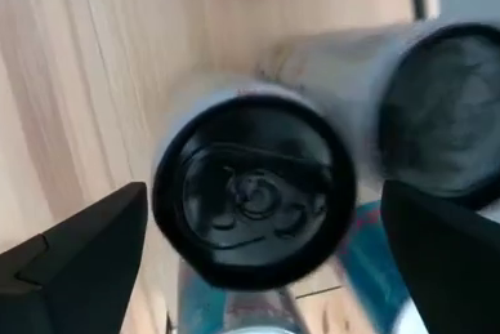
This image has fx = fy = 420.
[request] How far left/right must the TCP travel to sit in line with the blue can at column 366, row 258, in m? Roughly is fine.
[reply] Right by 0.05 metres.
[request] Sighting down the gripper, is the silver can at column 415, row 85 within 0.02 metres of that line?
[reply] No.
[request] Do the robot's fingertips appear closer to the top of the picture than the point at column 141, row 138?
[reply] No.
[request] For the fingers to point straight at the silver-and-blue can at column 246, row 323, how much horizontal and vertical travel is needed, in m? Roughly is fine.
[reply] Left by 0.00 metres, down by 0.06 metres.
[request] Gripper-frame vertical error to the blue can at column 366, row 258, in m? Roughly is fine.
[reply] Down by 0.06 metres.
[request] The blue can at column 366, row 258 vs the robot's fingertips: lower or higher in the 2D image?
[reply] Lower.
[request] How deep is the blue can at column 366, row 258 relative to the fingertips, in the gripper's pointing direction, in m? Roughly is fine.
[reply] About 0.06 metres.
